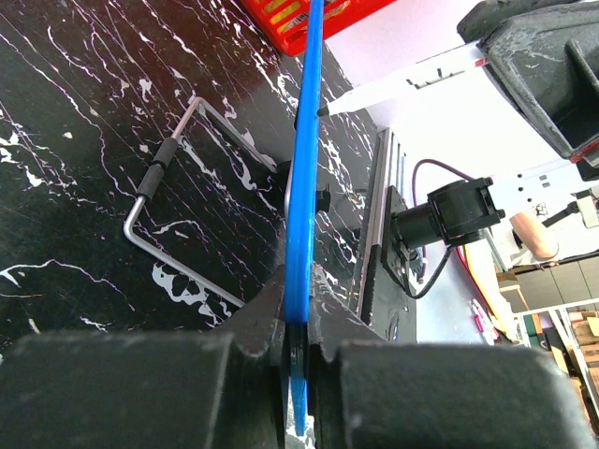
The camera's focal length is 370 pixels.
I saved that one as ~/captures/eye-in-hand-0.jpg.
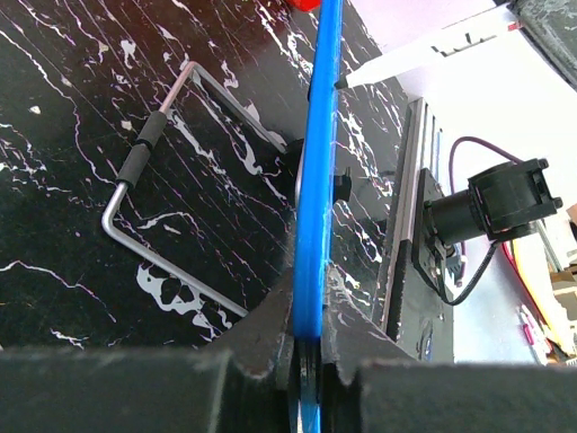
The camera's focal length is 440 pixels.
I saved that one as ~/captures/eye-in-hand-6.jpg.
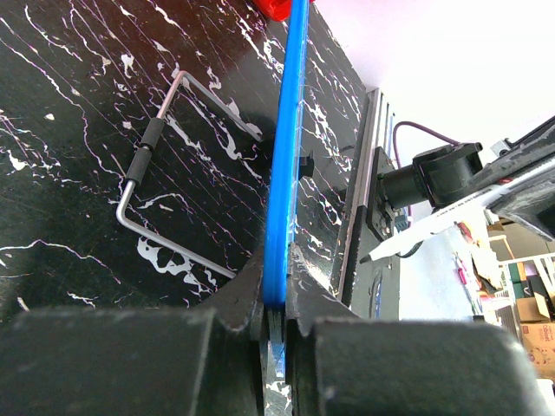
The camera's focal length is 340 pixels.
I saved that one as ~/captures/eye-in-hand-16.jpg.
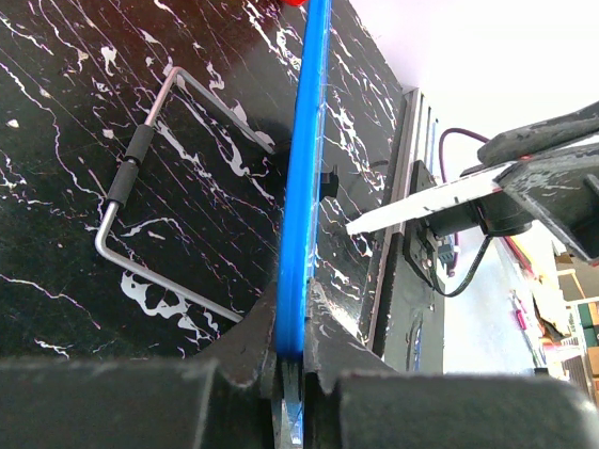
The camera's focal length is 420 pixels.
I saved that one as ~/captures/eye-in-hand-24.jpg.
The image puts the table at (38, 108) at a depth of 217 millimeters.
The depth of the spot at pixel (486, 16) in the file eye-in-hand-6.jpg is 156 millimeters.
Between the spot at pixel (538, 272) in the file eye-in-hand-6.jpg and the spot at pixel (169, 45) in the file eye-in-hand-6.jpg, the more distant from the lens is the spot at pixel (538, 272) in the file eye-in-hand-6.jpg.
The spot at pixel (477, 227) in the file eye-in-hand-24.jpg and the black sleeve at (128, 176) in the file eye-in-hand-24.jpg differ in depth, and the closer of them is the black sleeve at (128, 176) in the file eye-in-hand-24.jpg.
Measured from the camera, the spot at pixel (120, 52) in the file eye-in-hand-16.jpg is 257 millimeters away.
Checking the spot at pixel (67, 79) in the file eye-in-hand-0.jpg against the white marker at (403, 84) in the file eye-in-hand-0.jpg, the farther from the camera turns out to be the spot at pixel (67, 79) in the file eye-in-hand-0.jpg.
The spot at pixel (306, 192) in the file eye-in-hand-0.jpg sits 96 millimeters from the camera.
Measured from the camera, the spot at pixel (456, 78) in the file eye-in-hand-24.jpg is 736 millimeters away.
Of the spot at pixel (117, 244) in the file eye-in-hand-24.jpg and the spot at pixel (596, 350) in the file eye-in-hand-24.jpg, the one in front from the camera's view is the spot at pixel (117, 244) in the file eye-in-hand-24.jpg.
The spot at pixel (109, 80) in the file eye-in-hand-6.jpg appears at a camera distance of 258 millimeters.
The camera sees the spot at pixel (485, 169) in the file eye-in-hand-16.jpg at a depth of 167 millimeters.
